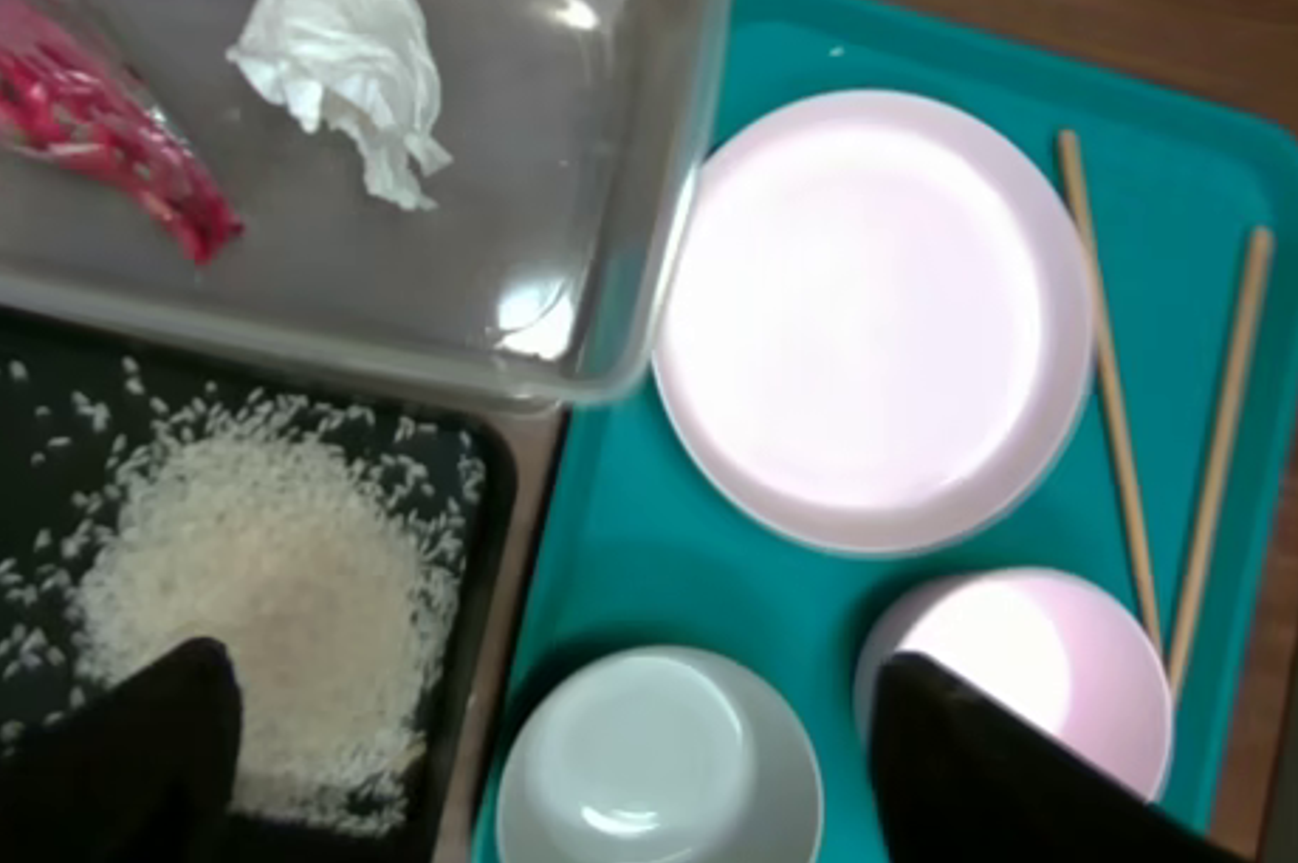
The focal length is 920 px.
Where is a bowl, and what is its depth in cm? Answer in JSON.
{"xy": [658, 765], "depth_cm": 37.2}
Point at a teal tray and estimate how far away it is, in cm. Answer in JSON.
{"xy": [664, 571], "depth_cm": 37.8}
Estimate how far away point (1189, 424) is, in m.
0.401
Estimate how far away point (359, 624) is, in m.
0.362
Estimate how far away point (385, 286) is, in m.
0.365
